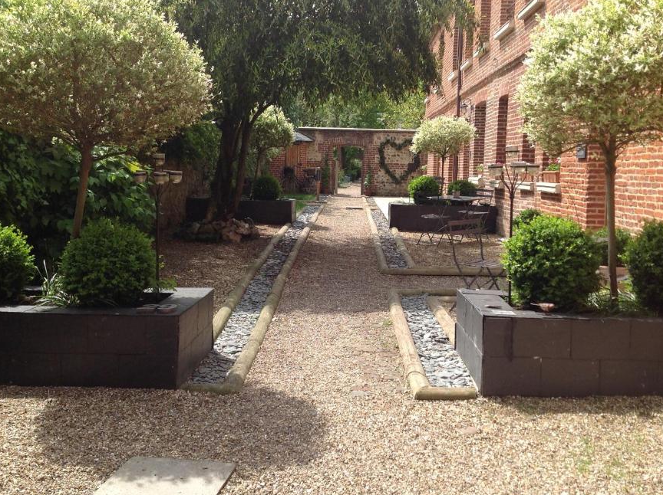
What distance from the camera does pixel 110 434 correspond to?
4012 mm

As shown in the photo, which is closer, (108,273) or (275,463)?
(275,463)

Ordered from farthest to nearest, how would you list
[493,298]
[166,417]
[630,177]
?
[630,177], [493,298], [166,417]

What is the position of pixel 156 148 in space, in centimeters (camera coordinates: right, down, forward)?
(-155, -88, 627)

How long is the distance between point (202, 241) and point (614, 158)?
334 inches

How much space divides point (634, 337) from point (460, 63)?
16.7 m

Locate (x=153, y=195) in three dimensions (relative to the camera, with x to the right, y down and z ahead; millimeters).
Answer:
(-2803, -813, 11161)

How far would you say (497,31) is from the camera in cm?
1473

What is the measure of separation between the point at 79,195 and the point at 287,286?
12.8 ft

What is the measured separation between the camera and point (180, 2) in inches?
425

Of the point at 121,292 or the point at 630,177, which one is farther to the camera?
the point at 630,177

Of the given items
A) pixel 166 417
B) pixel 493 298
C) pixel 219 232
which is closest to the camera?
pixel 166 417

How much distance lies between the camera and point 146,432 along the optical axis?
13.3 feet

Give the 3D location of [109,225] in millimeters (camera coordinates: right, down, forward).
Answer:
(-1589, -156, 5084)

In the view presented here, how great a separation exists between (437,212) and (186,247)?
5.65m

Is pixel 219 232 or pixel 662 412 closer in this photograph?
pixel 662 412

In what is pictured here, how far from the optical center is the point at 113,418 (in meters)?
4.24

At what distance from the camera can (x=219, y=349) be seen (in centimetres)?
591

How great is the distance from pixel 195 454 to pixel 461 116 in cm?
1679

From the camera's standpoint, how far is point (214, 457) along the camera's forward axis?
3744 mm

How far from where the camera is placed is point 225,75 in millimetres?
10947

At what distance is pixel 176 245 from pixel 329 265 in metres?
2.84

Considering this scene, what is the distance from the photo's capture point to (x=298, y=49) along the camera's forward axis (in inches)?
426
